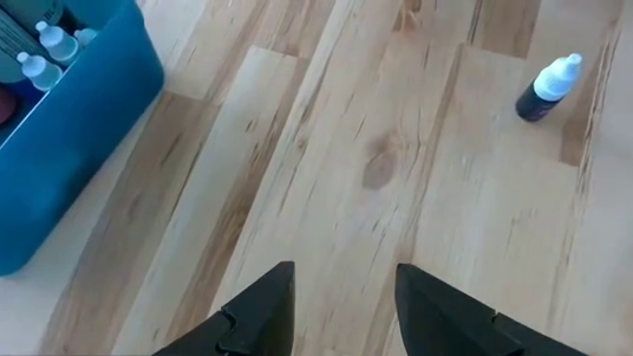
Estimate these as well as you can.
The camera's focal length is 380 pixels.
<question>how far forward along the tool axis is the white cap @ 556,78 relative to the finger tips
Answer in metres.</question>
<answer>Something like 0.116 metres.</answer>
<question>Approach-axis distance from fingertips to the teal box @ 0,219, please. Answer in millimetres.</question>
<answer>Roughly 85 millimetres ahead of the tips.</answer>
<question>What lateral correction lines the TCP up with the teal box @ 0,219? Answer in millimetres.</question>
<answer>About 172 millimetres left, I think.</answer>
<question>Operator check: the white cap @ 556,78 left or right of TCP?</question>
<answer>That's right.</answer>
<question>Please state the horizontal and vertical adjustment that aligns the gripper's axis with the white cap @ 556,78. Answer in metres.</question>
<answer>Shift 0.115 metres right and 0.055 metres up.</answer>
